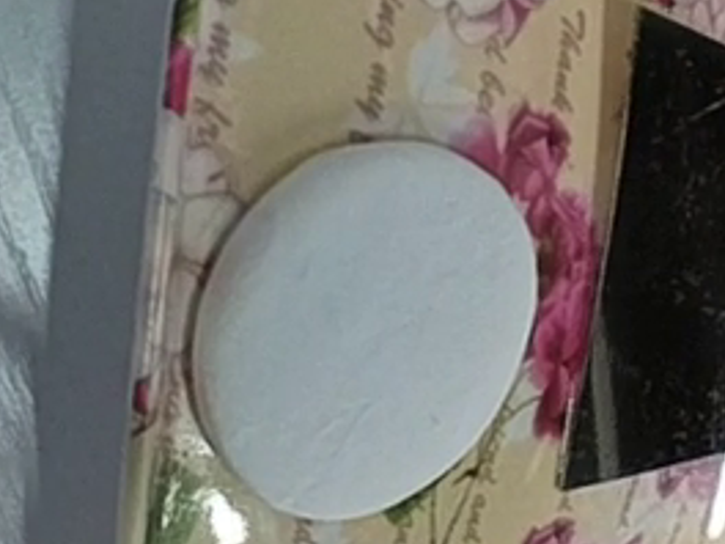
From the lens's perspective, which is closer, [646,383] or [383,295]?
[383,295]

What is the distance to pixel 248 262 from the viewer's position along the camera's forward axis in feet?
0.374

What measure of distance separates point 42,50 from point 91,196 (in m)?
0.018

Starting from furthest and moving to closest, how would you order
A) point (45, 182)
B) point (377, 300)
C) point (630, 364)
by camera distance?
1. point (630, 364)
2. point (377, 300)
3. point (45, 182)

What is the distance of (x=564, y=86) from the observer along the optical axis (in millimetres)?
140

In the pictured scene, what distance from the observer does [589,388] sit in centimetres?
16.0

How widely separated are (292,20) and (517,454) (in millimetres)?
84

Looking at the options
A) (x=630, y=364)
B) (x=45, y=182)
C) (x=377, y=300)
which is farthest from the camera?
(x=630, y=364)

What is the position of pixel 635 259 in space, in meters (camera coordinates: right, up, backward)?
(0.046, 0.001, -0.152)

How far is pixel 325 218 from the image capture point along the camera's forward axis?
11.7 cm

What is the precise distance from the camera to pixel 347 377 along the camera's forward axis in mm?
123

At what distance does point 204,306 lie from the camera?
114 mm

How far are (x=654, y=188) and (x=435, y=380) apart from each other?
50 mm

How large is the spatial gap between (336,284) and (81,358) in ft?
0.110

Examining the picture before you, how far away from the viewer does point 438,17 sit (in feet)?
0.403

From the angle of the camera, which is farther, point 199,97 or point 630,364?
point 630,364

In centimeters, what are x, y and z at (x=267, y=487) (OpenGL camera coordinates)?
(-1.2, -2.9, -12.3)

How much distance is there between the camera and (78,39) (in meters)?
0.099

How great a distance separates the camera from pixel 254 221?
0.115 meters

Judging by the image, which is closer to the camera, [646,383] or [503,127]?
[503,127]

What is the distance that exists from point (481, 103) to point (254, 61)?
0.037 m

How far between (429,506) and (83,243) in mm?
73

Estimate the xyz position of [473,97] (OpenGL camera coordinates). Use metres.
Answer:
(0.016, 0.024, -0.130)
